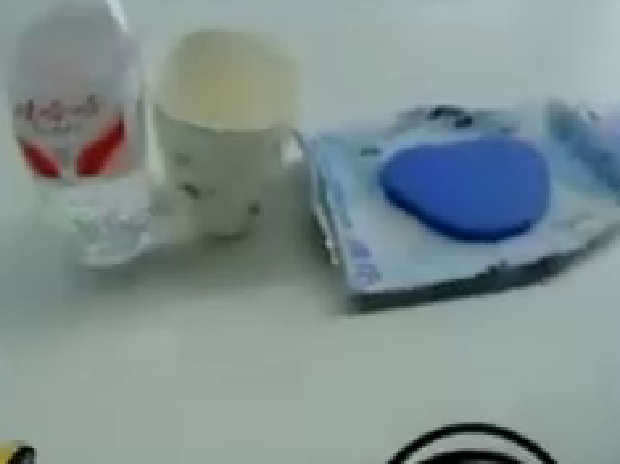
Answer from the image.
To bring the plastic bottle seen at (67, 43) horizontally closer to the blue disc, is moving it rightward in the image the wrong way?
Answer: No
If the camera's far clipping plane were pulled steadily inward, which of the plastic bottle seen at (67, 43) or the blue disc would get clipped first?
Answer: The blue disc
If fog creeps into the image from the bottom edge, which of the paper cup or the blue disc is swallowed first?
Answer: The blue disc
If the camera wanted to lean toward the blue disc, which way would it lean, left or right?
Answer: Right
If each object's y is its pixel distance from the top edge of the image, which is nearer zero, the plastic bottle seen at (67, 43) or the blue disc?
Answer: The plastic bottle
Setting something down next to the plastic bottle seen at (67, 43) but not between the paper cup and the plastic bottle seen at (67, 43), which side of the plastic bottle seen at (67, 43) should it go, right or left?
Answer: Left
